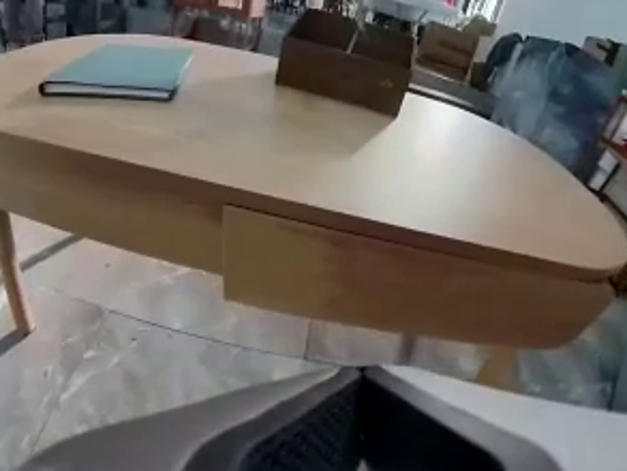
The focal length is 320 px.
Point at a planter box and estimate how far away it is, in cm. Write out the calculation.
Position in the image: (334, 58)
Endpoints: (283, 42), (409, 77)
Apparent size = √((409 − 283)² + (77 − 42)²) = 131 px
Actual size ≈ 18.4 cm
Distance = focal length × actual size / apparent size = 320 × 18.4 / 131 = 44.9 cm
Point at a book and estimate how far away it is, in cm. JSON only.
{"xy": [116, 71], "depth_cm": 32.3}
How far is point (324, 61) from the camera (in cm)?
43.1
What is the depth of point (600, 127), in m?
1.370
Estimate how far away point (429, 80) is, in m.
2.404
